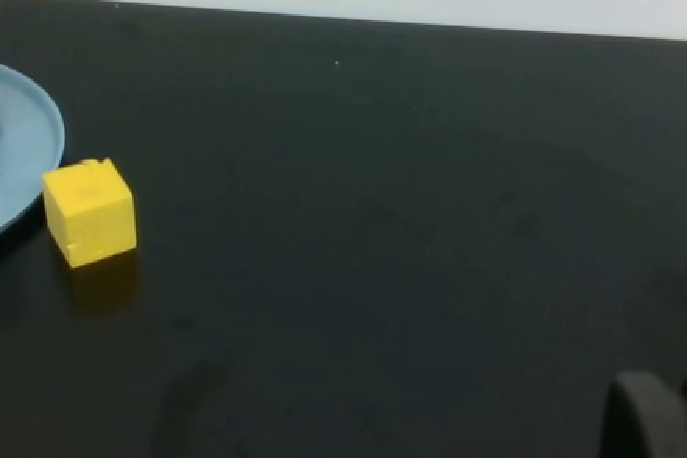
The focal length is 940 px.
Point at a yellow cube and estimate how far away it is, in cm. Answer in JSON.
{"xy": [88, 198], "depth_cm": 44.0}
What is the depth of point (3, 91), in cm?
53.3
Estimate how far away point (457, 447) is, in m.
0.388
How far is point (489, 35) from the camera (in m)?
0.629
